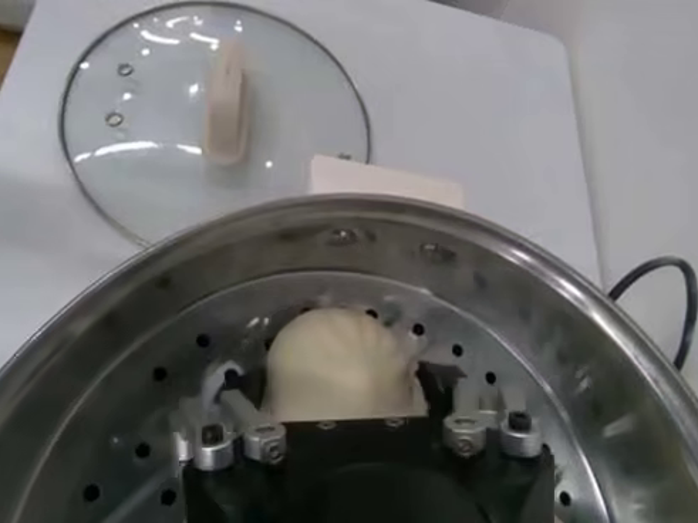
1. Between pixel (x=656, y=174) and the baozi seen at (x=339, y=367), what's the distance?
About 445 mm
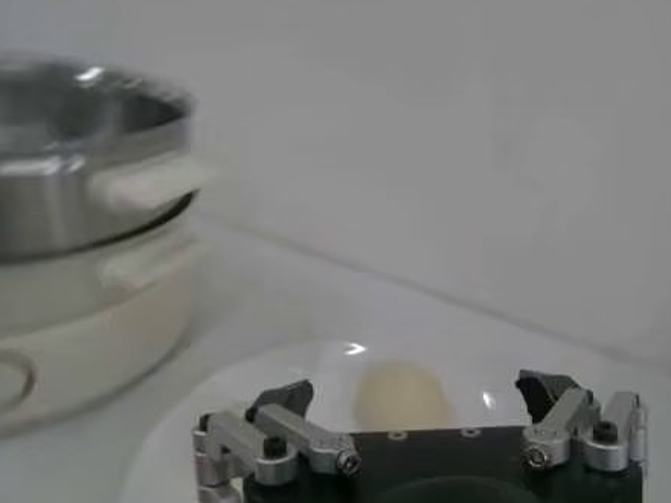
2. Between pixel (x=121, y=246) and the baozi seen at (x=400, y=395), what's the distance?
About 246 mm
